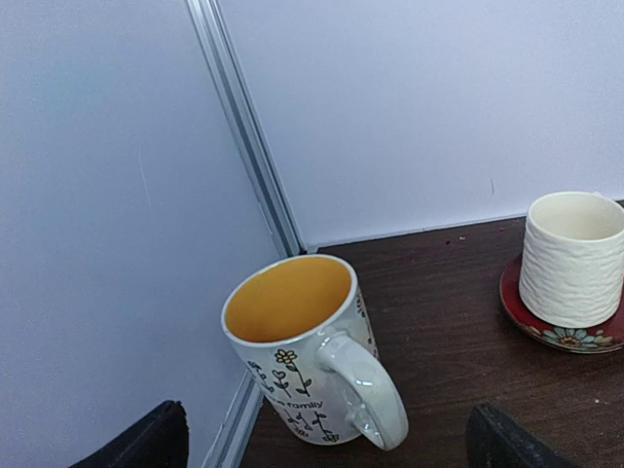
Need depth of point <285, 401> from the camera. [cm] 20 cm.
Point <558, 13> — depth? [cm] 30 cm.
Depth reading at point <596, 115>? [cm] 35 cm.
Is point <374, 283> less than 19 cm from the camera? Reply YES or NO. NO.
Which one's further back, point <501, 397> or point <214, 54>? Point <214, 54>.
i need the depth for point <514, 440>
[cm] 6 cm.
Taking depth into account, what's the distance between point <514, 440> and point <501, 397>? [cm] 19 cm.
